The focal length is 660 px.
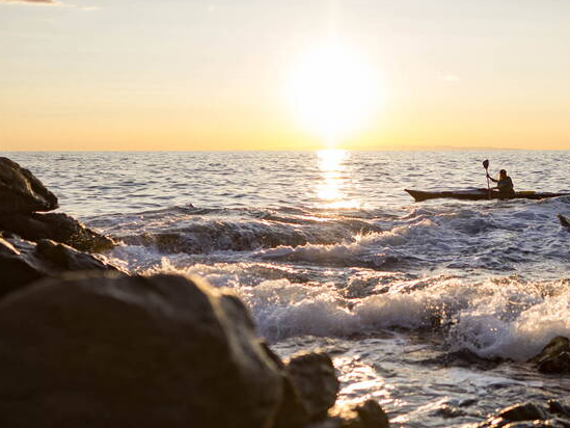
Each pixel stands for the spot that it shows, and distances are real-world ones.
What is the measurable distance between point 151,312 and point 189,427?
624 millimetres

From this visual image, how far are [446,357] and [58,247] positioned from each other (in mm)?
6796

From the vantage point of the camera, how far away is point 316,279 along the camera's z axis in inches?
699

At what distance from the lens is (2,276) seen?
9520 millimetres

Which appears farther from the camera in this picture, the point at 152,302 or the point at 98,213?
the point at 98,213

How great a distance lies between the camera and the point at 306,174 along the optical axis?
8039 centimetres

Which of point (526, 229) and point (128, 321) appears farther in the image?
point (526, 229)

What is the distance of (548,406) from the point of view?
23.0ft

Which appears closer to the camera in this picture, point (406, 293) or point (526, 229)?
point (406, 293)

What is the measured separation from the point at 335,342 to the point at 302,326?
3.45 ft

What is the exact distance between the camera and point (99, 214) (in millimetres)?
31439

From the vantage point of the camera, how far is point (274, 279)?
1718 centimetres

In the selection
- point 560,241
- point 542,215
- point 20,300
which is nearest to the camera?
point 20,300

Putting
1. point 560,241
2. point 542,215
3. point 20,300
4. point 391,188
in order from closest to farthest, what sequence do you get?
point 20,300 < point 560,241 < point 542,215 < point 391,188

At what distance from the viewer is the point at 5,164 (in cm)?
1612

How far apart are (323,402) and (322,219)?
81.3ft

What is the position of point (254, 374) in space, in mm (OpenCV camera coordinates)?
(-158, 890, 3656)

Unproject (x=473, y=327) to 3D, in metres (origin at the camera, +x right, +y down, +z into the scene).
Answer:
(3.52, 2.11, 11.86)

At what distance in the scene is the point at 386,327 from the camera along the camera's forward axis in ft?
42.3

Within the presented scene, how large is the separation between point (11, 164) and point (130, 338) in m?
14.5

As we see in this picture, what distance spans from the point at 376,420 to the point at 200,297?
215cm

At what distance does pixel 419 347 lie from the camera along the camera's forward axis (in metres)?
11.4

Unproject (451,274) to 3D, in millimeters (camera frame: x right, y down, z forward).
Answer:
(4723, 1718, 18211)
